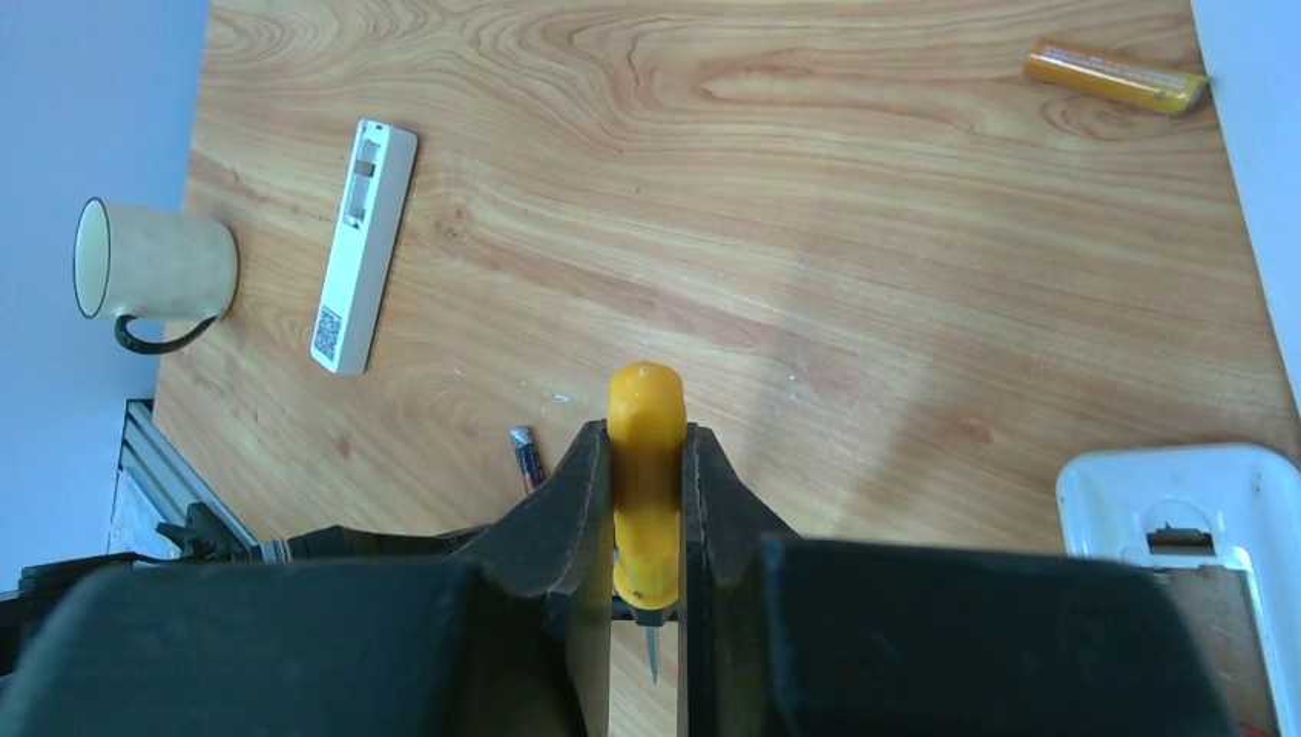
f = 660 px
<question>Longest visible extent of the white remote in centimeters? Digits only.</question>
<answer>14.7</answer>
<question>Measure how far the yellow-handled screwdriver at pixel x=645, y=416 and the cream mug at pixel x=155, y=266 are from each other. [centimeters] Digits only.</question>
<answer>50.7</answer>
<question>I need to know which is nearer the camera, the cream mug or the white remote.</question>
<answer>white remote</answer>
